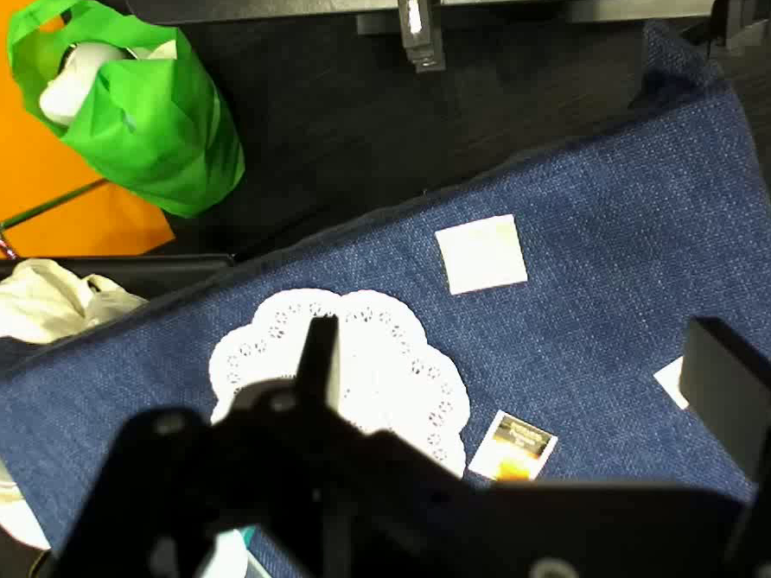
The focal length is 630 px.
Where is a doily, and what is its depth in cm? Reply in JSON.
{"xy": [403, 395], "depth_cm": 56.3}
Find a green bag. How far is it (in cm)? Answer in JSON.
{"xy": [153, 136], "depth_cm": 104.1}
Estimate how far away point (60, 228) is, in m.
1.362
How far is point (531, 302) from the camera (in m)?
0.532
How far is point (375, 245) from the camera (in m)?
0.538
